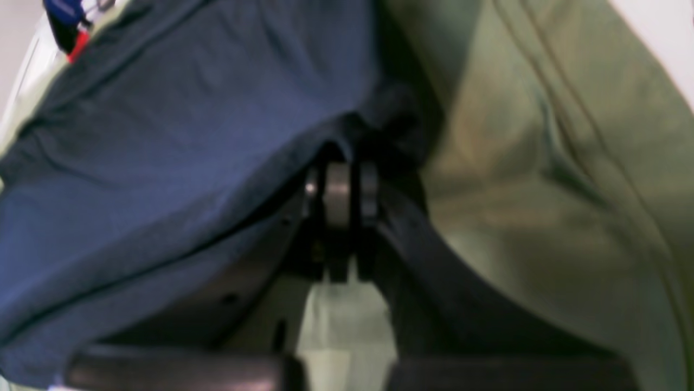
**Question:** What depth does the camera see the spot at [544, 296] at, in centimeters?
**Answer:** 14.4

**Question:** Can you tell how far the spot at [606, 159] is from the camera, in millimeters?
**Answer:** 148

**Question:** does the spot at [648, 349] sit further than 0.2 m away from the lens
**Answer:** No.

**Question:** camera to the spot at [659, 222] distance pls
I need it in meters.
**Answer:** 0.134

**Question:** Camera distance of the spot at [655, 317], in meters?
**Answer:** 0.126

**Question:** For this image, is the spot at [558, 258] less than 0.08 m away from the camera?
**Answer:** No.

